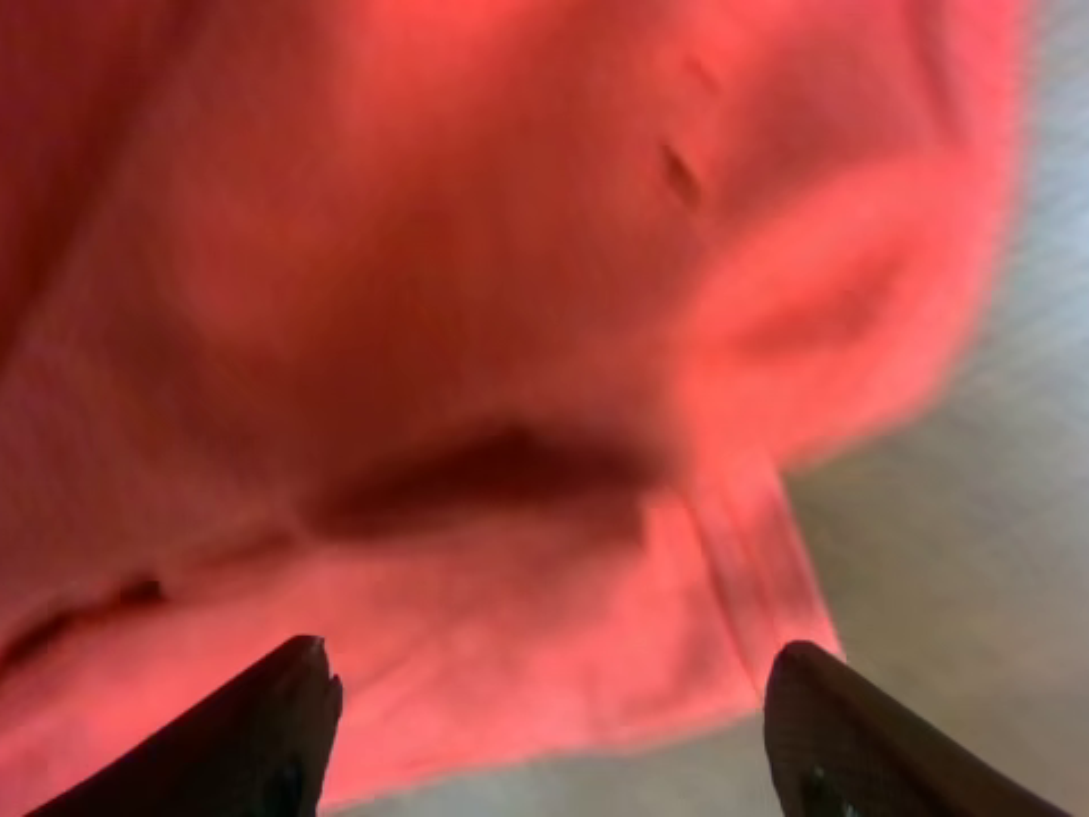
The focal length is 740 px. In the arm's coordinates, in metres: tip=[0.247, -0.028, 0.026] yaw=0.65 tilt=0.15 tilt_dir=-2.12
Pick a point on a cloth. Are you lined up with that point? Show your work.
Cloth: pixel (443, 443)
Where the gripper would land: (579, 512)
Offset right in the image ≈ -0.022 m
Offset up in the image ≈ 0.012 m
Image right, in the arm's axes = (cos(yaw), sin(yaw)) = (cos(0.65), sin(0.65)) = (0.796, 0.605)
Image up, in the arm's axes = (-sin(yaw), cos(yaw)) = (-0.605, 0.796)
Move = offset right × image right + offset up × image up = -0.022 × (0.796, 0.605) + 0.012 × (-0.605, 0.796) = (-0.025, -0.004) m
Target = tip + move = (0.247, -0.028) + (-0.025, -0.004) = (0.222, -0.032) m
Distance to move = √((-0.025)² + (-0.004)²) = 0.025 m
Lined up (within 0.02 m)? 0.025 ≥ 0.02, so no
